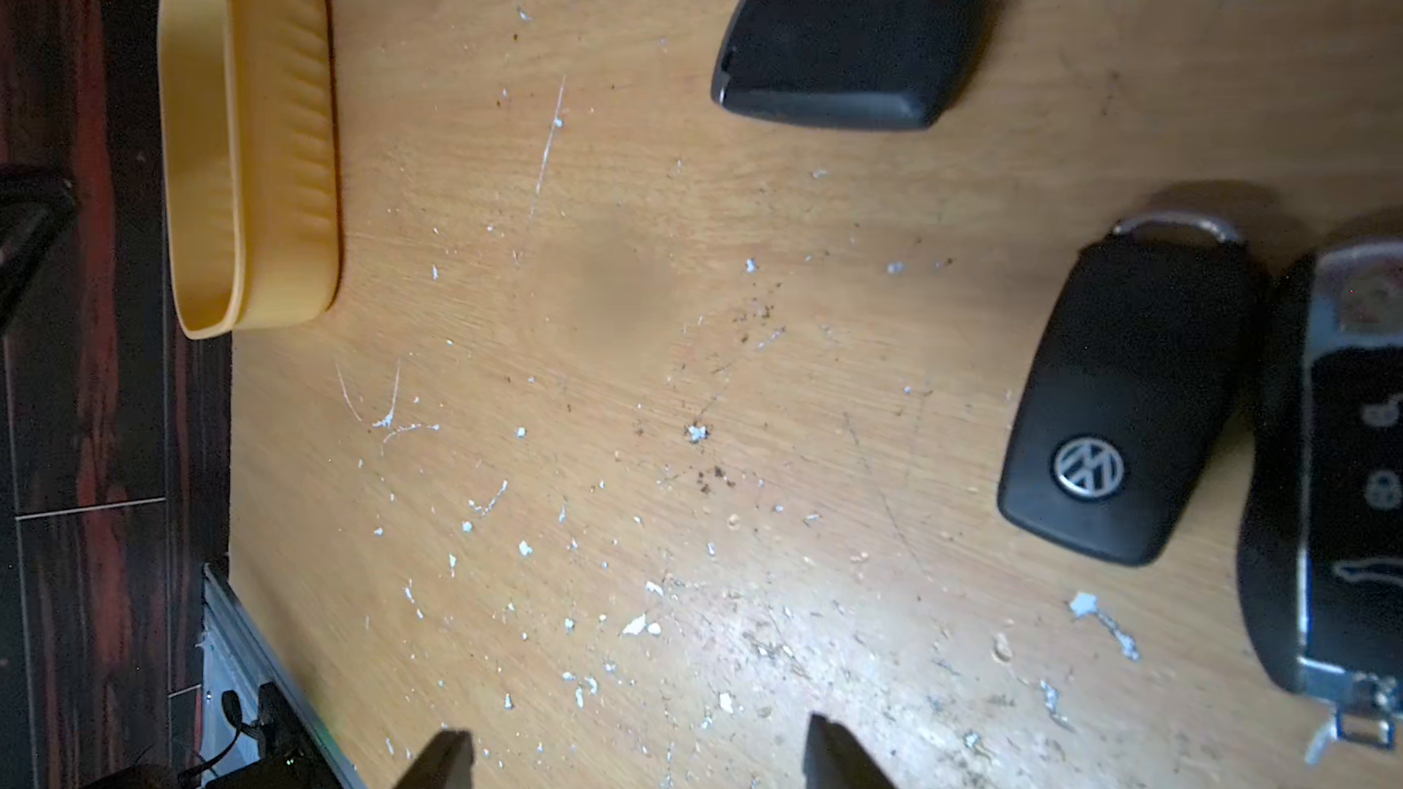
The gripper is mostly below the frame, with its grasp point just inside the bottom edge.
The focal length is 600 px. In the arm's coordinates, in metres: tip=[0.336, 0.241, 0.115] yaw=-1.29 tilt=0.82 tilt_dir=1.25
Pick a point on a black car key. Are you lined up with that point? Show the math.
Black car key: at (1154, 319)
Where the gripper would land, going straight down: (871, 593)
Error right in the picture ≈ 0.060 m
Error up in the picture ≈ 0.069 m
Picture right, in the arm's axes = (cos(yaw), sin(yaw)) = (cos(-1.29), sin(-1.29)) = (0.277, -0.961)
Picture up, in the arm's axes = (-sin(yaw), cos(yaw)) = (0.961, 0.277)
Move = error right × picture right + error up × picture up = 0.060 × (0.277, -0.961) + 0.069 × (0.961, 0.277) = (0.083, -0.039) m
Target = tip + move = (0.336, 0.241) + (0.083, -0.039) = (0.419, 0.202) m
Length of the move = √(0.083² + (-0.039)²) = 0.092 m
Lined up (within 0.02 m)? 0.092 ≥ 0.02, so no
